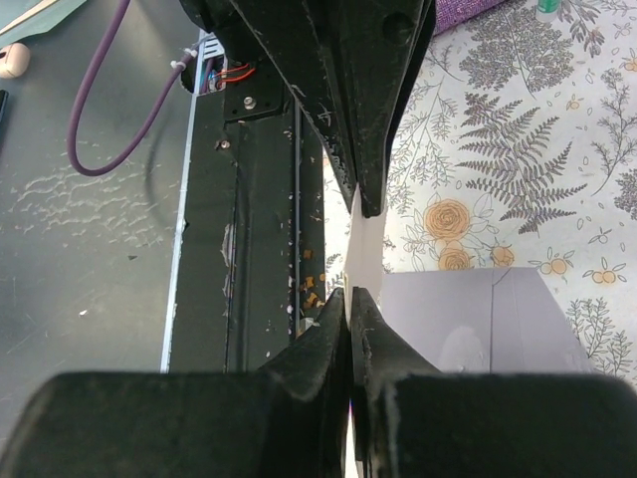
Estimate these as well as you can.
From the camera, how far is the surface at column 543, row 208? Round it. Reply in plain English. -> The estimated depth of the surface at column 543, row 208 from the camera is 35 cm.
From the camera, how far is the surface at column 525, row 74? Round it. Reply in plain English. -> The estimated depth of the surface at column 525, row 74 from the camera is 40 cm.
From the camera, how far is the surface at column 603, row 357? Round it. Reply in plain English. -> The estimated depth of the surface at column 603, row 357 from the camera is 30 cm.
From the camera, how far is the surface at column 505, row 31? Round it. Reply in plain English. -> The estimated depth of the surface at column 505, row 31 from the camera is 43 cm.
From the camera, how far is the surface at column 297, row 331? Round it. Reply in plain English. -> The estimated depth of the surface at column 297, row 331 from the camera is 39 cm.
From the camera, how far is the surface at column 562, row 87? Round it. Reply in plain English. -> The estimated depth of the surface at column 562, row 87 from the camera is 38 cm.
